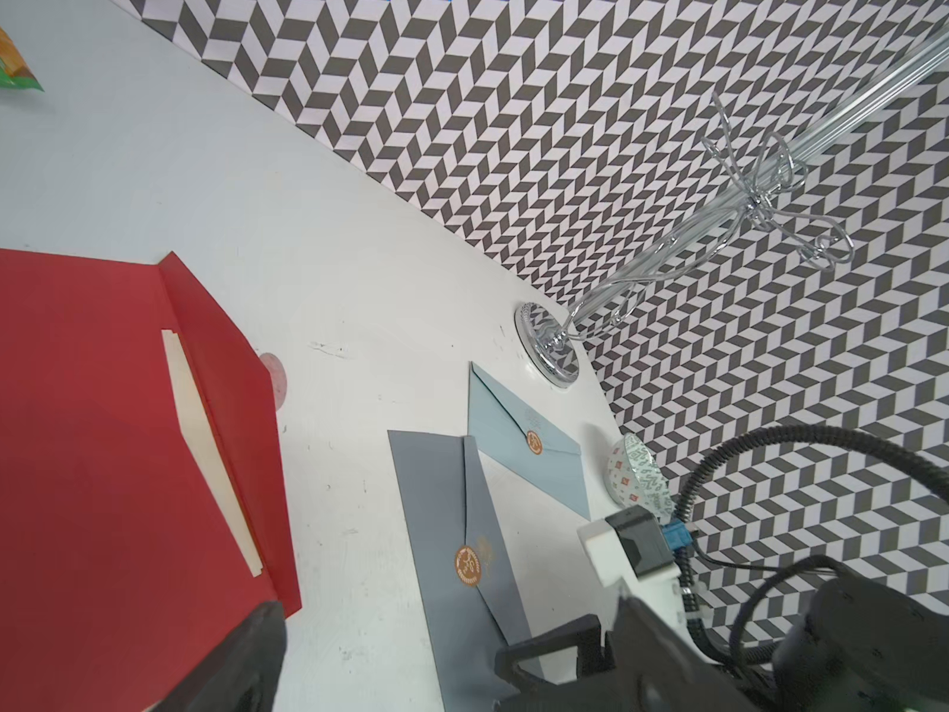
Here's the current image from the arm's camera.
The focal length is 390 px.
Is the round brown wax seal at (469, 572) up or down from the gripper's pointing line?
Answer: Down
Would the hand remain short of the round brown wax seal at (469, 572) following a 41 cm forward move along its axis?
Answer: Nope
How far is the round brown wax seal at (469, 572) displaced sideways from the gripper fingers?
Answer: 3.2 cm right
